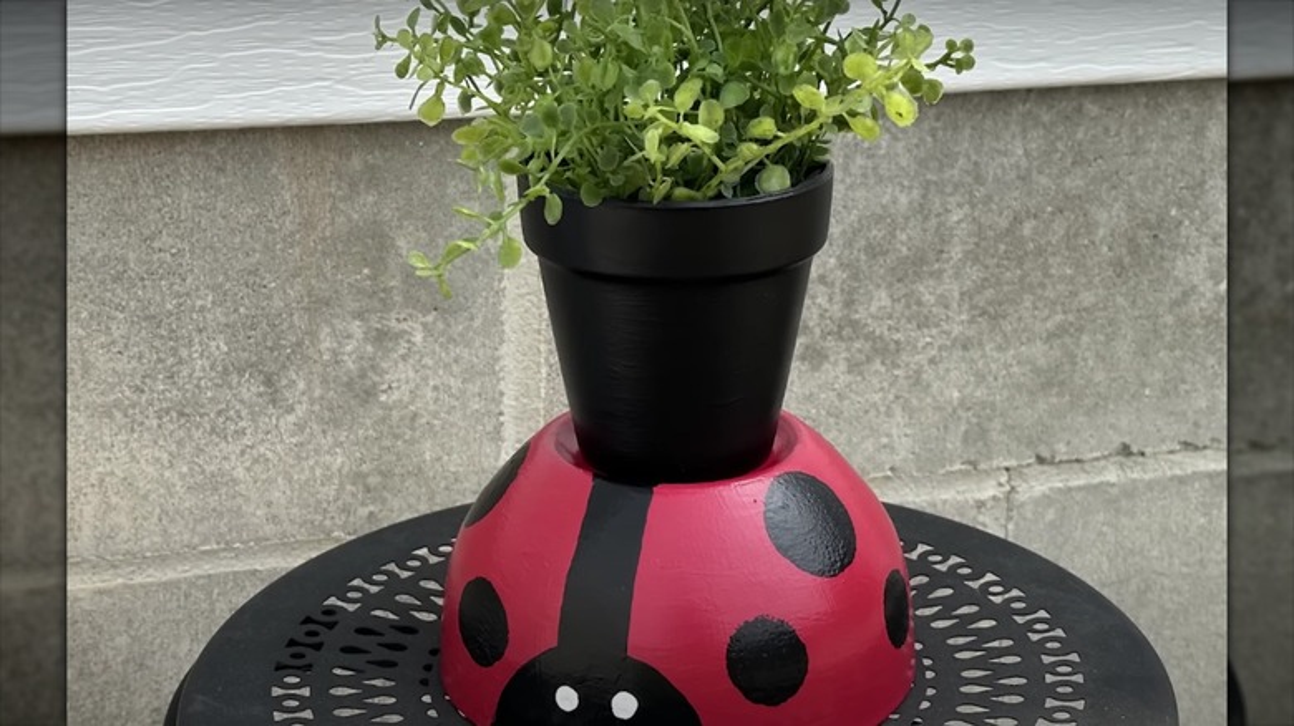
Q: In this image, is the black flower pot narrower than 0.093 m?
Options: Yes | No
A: No
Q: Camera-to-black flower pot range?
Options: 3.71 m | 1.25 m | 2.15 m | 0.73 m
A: 1.25 m
